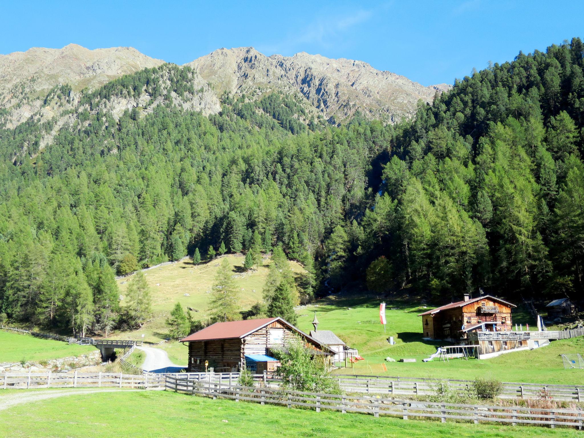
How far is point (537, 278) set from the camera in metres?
76.4

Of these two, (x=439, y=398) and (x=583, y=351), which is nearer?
(x=439, y=398)

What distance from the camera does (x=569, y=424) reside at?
69.4 ft

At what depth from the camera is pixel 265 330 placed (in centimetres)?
4738

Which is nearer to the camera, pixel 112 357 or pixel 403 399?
pixel 403 399

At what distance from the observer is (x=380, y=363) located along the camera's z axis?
51406mm

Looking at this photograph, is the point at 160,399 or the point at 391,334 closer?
the point at 160,399

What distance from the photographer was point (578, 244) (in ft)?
231

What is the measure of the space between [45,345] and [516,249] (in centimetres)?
8209

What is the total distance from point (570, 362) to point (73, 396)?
43.9 m

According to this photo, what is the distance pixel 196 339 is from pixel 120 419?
2867 cm

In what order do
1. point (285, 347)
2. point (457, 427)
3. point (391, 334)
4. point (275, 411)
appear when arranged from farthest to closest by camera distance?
1. point (391, 334)
2. point (285, 347)
3. point (275, 411)
4. point (457, 427)

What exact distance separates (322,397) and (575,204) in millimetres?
66149

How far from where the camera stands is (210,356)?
163 ft

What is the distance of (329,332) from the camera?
57.6 meters

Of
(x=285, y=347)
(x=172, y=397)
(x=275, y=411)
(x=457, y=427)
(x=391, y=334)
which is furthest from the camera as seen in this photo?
(x=391, y=334)

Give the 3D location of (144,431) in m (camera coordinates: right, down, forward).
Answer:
(-6.13, 8.79, 17.97)

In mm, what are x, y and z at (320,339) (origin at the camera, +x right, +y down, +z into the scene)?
(3700, 15364, 55406)

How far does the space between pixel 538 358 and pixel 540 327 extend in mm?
9774

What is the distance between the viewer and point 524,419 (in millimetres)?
22438

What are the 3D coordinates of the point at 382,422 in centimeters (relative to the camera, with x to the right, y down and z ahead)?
(472, 1063, 2261)

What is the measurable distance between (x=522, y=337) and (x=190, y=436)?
49.0 meters

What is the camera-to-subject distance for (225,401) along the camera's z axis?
96.0ft
